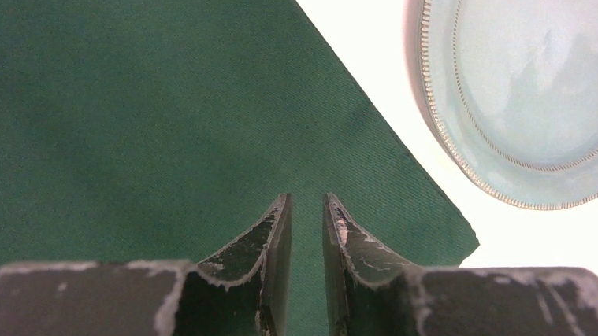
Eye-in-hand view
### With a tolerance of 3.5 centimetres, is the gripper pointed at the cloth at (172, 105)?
no

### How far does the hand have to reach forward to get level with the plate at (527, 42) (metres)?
about 0.11 metres

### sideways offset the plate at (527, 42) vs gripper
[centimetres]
right by 14 centimetres

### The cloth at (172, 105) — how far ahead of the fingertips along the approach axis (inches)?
about 2 inches

